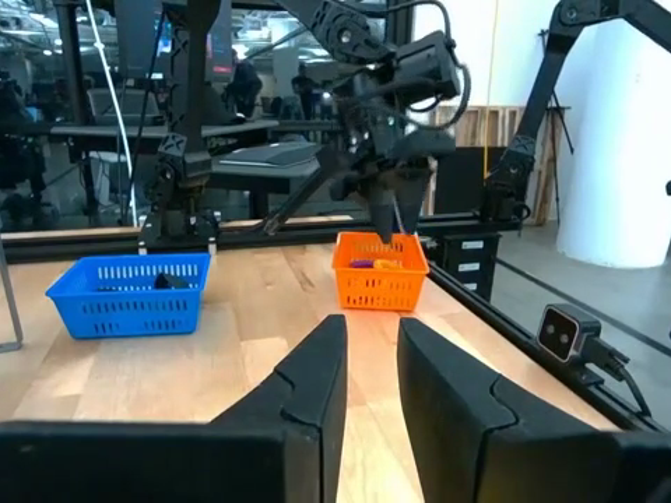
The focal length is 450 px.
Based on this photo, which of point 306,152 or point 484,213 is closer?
point 484,213

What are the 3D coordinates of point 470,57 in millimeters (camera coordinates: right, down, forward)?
(768, -1102, 2591)

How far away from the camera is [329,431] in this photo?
0.066m

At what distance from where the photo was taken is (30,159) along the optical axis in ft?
8.233

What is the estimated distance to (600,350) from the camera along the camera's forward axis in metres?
0.401

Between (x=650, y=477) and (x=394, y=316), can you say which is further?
(x=394, y=316)

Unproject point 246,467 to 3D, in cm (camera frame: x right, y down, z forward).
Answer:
(-0.7, 1.7, 3.6)

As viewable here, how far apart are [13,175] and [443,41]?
276.2 cm

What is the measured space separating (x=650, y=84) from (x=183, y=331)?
2591 mm

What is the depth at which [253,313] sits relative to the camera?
515mm

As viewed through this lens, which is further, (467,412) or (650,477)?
(467,412)

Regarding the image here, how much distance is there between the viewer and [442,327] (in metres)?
0.492

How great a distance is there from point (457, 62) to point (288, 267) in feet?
1.123

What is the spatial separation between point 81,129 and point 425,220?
94.7 centimetres

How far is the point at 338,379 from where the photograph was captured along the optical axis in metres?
0.077

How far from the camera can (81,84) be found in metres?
1.218

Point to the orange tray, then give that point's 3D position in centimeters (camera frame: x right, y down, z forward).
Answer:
(380,287), at (5.3, 4.2, 52.9)

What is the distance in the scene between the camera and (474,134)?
279.4 cm
